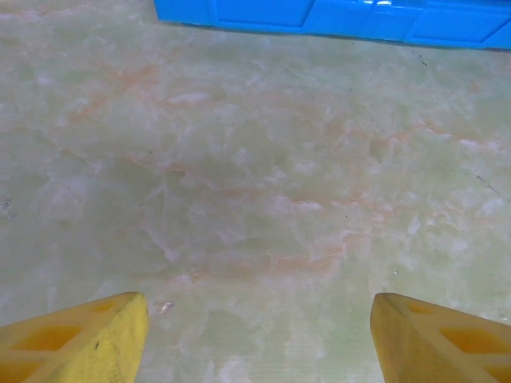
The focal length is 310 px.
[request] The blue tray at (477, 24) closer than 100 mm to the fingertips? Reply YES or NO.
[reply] NO
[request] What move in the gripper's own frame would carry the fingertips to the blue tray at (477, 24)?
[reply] right: 166 mm, up: 68 mm and forward: 207 mm
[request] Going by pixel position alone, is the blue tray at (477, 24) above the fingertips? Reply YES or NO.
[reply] YES
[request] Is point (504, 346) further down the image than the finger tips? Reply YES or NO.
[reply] YES
